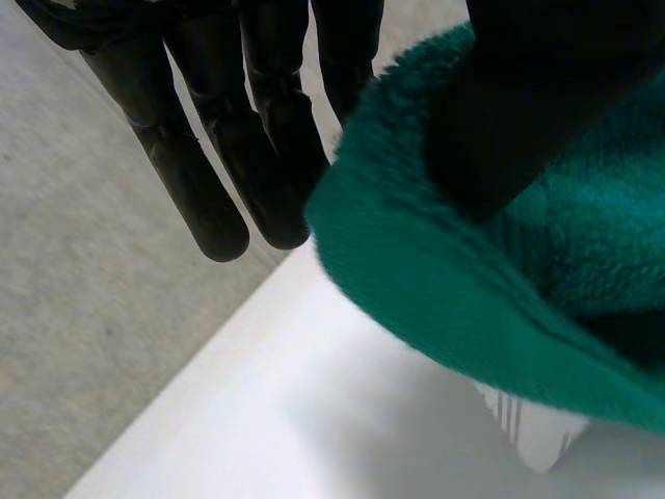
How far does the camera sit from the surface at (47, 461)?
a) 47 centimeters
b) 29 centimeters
a

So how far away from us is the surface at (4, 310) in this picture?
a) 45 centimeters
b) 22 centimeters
a

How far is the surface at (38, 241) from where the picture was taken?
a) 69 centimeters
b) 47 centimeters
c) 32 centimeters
b

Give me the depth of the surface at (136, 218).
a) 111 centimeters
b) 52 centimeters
b

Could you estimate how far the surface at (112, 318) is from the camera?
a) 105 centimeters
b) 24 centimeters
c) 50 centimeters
c

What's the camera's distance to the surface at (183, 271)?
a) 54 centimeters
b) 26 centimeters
a

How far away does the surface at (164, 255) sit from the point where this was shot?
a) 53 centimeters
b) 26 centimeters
a

